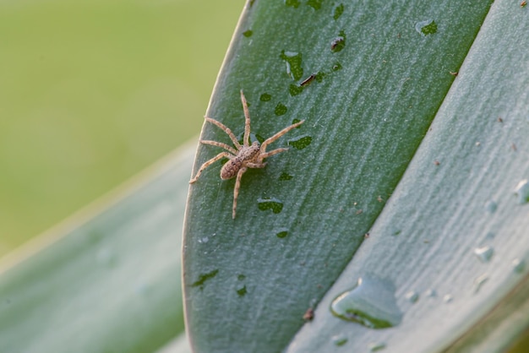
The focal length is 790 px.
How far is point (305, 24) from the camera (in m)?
0.108
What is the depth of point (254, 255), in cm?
11.0
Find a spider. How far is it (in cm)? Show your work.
Position in the image: (242, 152)
Edges: (193, 182), (302, 120)
Span in the image = sqrt((302 - 193)**2 + (182 - 120)**2) = 125 px
Actual span ~ 1.9 cm
Distance from the camera = focal length * actual span / span in the image = 790 * 1.9 / 125 = 12.0 cm
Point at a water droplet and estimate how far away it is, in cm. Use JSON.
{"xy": [368, 304], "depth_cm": 10.5}
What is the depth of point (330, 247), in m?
0.109
